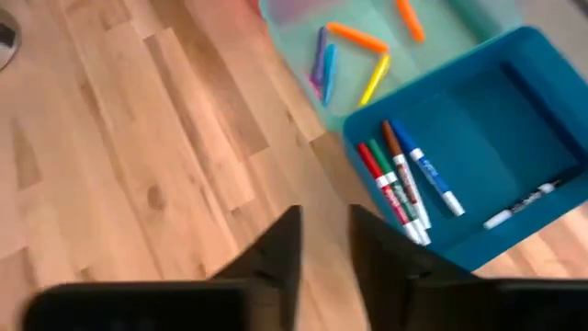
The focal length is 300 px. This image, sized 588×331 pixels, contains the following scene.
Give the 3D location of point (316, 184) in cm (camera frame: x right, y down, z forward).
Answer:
(2.0, 2.4, 35.8)

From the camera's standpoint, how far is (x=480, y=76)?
1.259 feet

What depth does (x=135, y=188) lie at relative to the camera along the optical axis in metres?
0.364

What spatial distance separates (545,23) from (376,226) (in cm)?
49.5

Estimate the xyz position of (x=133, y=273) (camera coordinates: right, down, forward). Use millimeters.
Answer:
(-191, 125, 338)

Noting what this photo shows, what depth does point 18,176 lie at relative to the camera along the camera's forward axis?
0.372 metres

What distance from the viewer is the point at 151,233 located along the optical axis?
0.349 meters

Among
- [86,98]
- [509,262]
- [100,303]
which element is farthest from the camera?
[86,98]

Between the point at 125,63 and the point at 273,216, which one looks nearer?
the point at 273,216

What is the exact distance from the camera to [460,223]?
0.338 metres

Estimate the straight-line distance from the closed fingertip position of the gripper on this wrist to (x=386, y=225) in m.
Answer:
0.027

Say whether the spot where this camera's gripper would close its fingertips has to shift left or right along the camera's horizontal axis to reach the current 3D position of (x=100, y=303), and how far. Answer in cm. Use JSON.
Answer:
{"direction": "left", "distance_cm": 3.5}

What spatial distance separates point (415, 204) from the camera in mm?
337

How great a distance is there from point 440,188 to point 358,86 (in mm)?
161

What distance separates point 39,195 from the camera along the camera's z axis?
0.365 m

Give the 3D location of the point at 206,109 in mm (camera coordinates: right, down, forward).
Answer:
(-123, -72, 388)

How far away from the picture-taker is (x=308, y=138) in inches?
14.69

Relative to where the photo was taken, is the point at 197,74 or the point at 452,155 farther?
the point at 197,74

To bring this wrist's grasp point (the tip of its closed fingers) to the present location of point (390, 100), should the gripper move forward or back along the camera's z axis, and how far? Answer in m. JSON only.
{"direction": "forward", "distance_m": 0.216}

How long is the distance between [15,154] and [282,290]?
1.591 ft

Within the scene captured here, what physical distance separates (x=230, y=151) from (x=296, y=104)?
0.340 ft

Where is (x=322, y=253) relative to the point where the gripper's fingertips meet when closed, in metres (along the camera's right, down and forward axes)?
(0.014, 0.082, 0.228)

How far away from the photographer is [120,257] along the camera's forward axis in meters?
0.343

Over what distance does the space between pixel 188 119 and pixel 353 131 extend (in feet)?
0.692

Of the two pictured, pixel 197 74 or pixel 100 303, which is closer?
pixel 100 303

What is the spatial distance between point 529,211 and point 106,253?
1.559ft

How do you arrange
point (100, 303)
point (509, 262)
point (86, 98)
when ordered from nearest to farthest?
point (100, 303)
point (509, 262)
point (86, 98)
